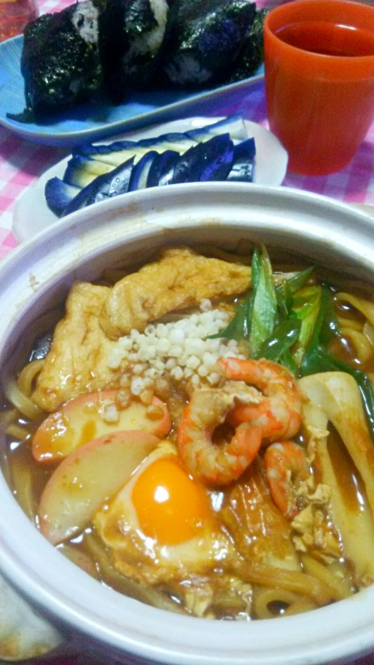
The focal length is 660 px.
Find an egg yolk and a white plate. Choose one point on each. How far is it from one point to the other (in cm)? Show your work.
Egg yolk: at (170, 503), depth: about 28.7 cm
White plate: at (44, 217), depth: about 42.2 cm
Gap in the image plane: about 16.9 cm
Depth gap = 42.2 - 28.7 = 13.5 cm
Total distance = sqrt(gap in the image plane^2 + depth gap^2) = sqrt(16.9^2 + 13.5^2) = 21.6 cm
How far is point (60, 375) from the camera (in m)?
0.320
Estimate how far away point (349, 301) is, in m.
0.352
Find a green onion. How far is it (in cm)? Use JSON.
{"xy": [263, 306], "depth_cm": 34.9}
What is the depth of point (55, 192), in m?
0.422
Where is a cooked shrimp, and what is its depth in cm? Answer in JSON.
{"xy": [204, 427], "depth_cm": 29.7}
